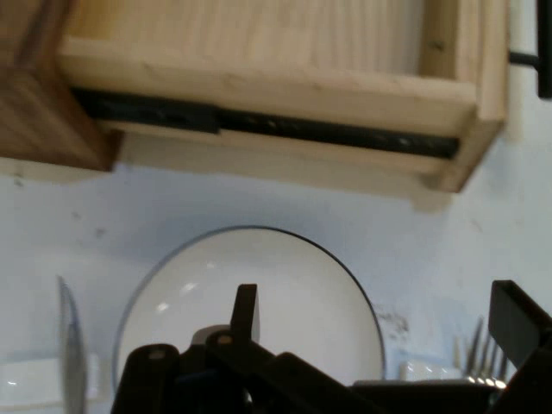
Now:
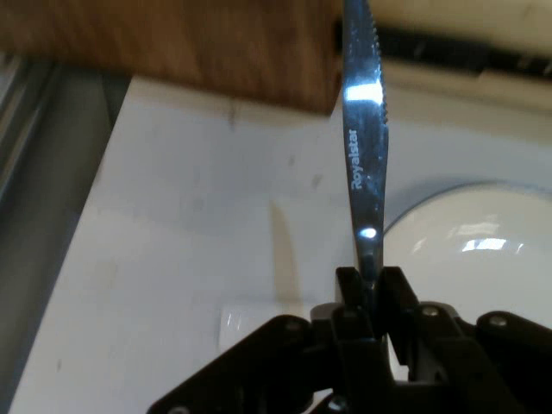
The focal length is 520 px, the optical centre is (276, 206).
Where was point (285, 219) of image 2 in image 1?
[69, 275]
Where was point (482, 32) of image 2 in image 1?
[205, 97]
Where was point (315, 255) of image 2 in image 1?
[96, 308]
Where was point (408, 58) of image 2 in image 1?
[155, 119]
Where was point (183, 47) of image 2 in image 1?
out of view
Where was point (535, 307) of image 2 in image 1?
[285, 333]
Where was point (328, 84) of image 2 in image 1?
[93, 145]
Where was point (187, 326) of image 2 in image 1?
out of view
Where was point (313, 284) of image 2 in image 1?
[94, 336]
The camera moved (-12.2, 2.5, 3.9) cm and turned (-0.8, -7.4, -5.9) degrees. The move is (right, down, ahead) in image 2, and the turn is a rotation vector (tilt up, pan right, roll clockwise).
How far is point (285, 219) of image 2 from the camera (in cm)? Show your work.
In image 1: (69, 275)
Lens distortion: small
With the camera's turn undone = (69, 275) rotated by (0.8, 7.4, 5.9) degrees = (138, 248)
Disparity in x = 138 − 285 = -147 px
Pixels from centre = 138 − 276 = -138 px
Depth = (focal length × move right − pixels from centre × move ahead) / disparity = (520 × (-12.2) − (-138) × 3.9) / (-147) = (-6344 − (-538.2)) / (-147) = -5805.8 / (-147) = 39.5 cm
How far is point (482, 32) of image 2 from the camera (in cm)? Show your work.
In image 1: (205, 97)
Lens distortion: small
With the camera's turn undone = (205, 97) rotated by (0.8, 7.4, 5.9) degrees = (284, 87)
Disparity in x = 284 − 482 = -198 px
Pixels from centre = 284 − 276 = 8 px
Depth = (focal length × move right − pixels from centre × move ahead) / disparity = (520 × (-12.2) − 8 × 3.9) / (-198) = (-6344 − 31.2) / (-198) = -6375.2 / (-198) = 32.2 cm
